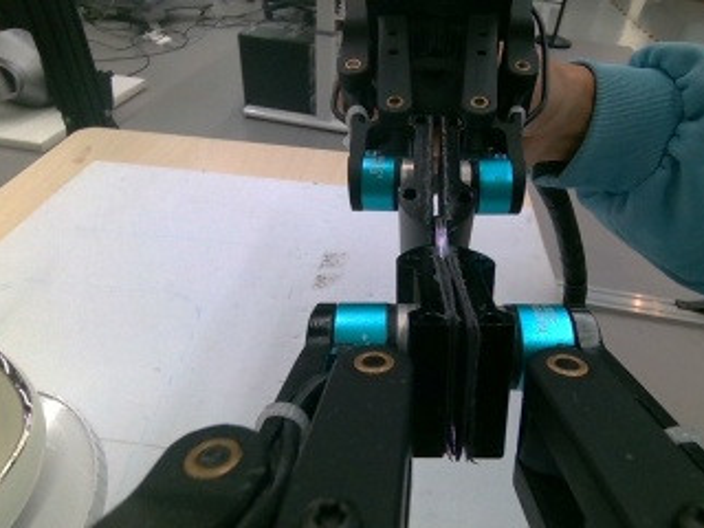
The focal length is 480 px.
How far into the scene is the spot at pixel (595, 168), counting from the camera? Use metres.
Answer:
Roughly 0.26 m from the viewpoint.
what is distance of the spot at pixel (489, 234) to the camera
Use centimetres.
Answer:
That's 50 cm.
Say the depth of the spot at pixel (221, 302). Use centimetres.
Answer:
Looks like 40 cm.
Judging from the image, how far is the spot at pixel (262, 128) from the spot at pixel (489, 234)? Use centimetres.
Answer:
The distance is about 172 cm.
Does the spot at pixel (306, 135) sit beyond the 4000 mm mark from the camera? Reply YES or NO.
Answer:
NO
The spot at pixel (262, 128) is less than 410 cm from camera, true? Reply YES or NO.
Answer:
YES
